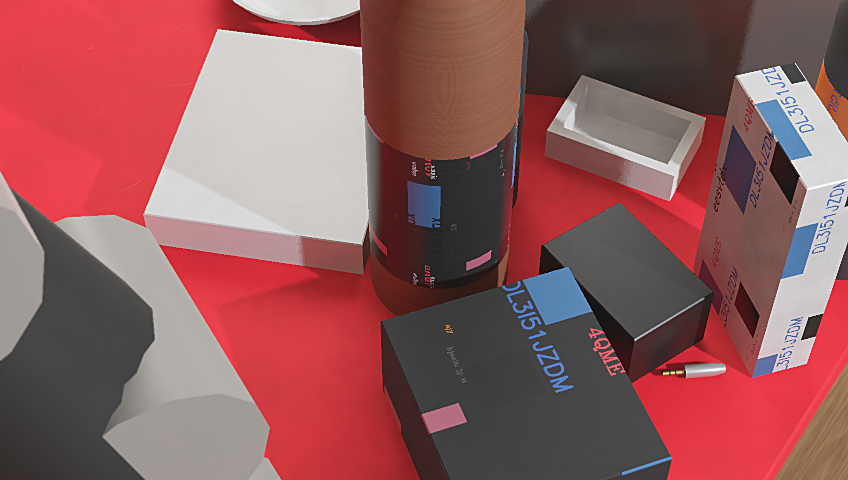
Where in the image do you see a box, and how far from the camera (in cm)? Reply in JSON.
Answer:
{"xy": [270, 156], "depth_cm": 100.4}

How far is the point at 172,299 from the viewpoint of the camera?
1.768ft

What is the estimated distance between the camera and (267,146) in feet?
3.312

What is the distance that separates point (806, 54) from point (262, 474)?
0.521 metres

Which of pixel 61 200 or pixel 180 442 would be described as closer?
pixel 180 442

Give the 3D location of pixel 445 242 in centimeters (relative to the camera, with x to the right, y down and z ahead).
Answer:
(1.3, 0.1, 88.7)

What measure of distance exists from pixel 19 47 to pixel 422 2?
46.1 cm

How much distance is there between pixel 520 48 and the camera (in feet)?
2.653

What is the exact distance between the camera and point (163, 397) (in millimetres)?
497

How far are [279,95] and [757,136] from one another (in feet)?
1.152

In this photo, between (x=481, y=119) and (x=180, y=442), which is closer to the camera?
(x=180, y=442)

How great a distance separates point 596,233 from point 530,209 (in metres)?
0.087

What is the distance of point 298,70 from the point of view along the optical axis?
1056 millimetres

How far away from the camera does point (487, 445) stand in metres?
0.812

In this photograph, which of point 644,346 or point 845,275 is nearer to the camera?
point 644,346

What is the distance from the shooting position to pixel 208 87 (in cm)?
104.5

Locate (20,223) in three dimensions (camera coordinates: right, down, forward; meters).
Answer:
(-0.102, -0.004, 0.382)

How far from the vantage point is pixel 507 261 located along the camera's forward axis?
0.955 meters
